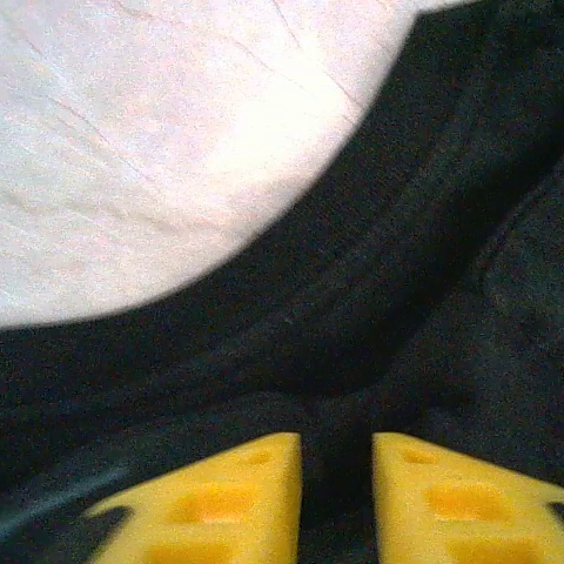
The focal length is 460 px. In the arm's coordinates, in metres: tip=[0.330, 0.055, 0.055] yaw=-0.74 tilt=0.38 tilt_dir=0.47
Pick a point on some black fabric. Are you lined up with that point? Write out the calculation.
Black fabric: pixel (505, 308)
Going straight down, the gripper lands at: (323, 415)
Gap right in the image ≈ 0.050 m
Gap up in the image ≈ 0.025 m
Image right, in the arm's axes = (cos(yaw), sin(yaw)) = (cos(-0.74), sin(-0.74)) = (0.738, -0.674)
Image up, in the arm's axes = (-sin(yaw), cos(yaw)) = (0.674, 0.738)
Move = gap right · image right + gap up · image up = 0.050 · (0.738, -0.674) + 0.025 · (0.674, 0.738) = (0.054, -0.015) m
Goal = tip + move = (0.330, 0.055) + (0.054, -0.015) = (0.384, 0.040) m
Distance to move = √(0.054² + (-0.015)²) = 0.056 m
Lined up (within 0.02 m)? 0.056 ≥ 0.02, so no
